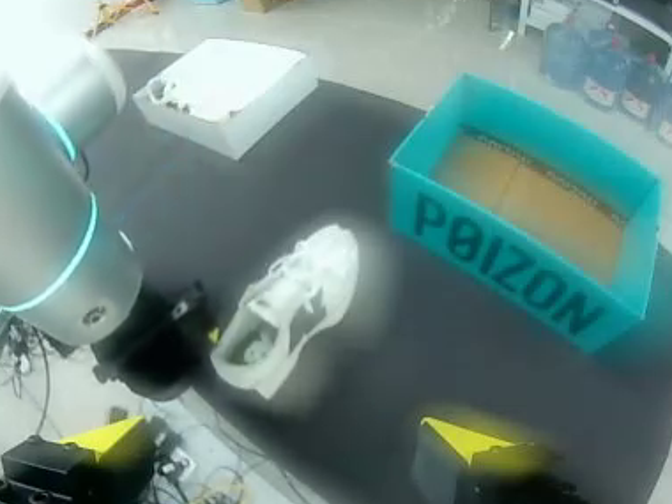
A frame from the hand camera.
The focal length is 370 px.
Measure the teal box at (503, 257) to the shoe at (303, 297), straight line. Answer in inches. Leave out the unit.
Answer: 11.1
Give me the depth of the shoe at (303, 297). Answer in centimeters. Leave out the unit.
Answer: 50.8
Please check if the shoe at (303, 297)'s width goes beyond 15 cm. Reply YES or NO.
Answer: NO
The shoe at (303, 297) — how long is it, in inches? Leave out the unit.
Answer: 11.0
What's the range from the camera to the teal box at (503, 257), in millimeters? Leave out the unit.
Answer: 444
